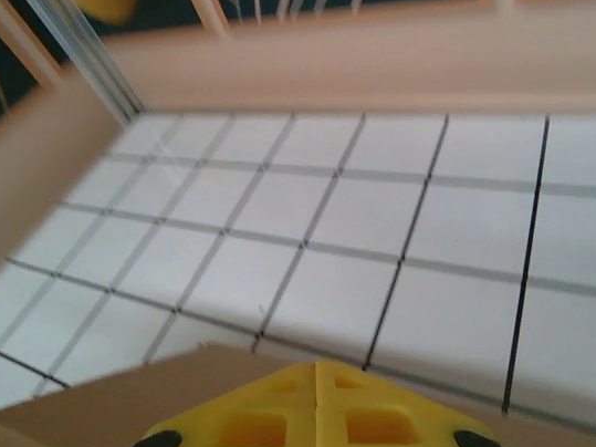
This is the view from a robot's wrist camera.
### Tell me the distance from the viewpoint to the spot at column 114, row 352.
a. 42 cm
b. 92 cm
c. 19 cm
d. 9 cm
a. 42 cm

### What's the camera's distance to the spot at column 495, row 402?
a. 29 cm
b. 47 cm
c. 75 cm
a. 29 cm

### Not the pixel distance, the real one: how far is the spot at column 100, row 203 from the spot at column 114, row 352?
a. 43 cm
b. 25 cm
c. 14 cm
b. 25 cm

### When you look at this picture and think about how far things are from the camera, which would you say is nearer, the spot at column 100, row 203 or the spot at column 310, row 309?
a. the spot at column 100, row 203
b. the spot at column 310, row 309
b. the spot at column 310, row 309

